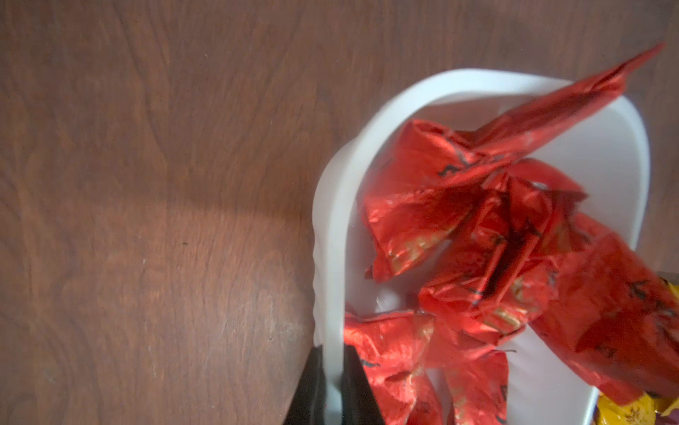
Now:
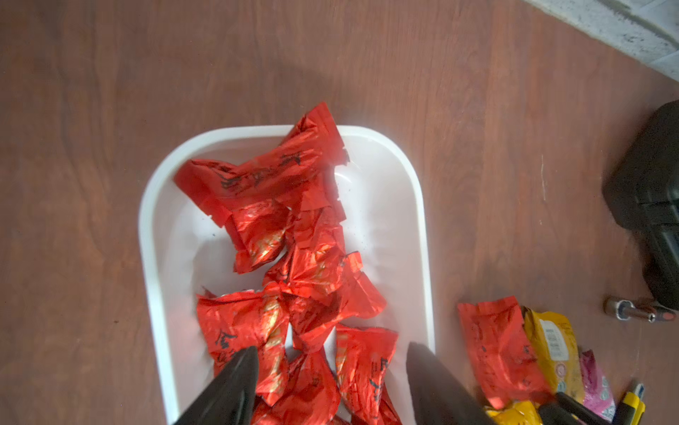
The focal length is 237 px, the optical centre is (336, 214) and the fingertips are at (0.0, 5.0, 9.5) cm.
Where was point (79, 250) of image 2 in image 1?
[138, 149]
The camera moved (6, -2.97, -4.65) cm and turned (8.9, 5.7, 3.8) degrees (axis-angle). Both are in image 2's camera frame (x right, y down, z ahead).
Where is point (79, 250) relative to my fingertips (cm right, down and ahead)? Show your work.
Match in image 1: (138, 149)
Lens distortion: small, but non-square pixels can throw off triangulation
Depth ~ 16.3 cm
Right of the camera ~ -17.7 cm
Down from the camera ~ 2.3 cm
Offset = (right, down, depth) - fingertips = (-17.7, 2.3, 16.3) - (0.0, 5.0, 9.5) = (-17.7, -2.7, 6.8) cm
Between the fingers? no
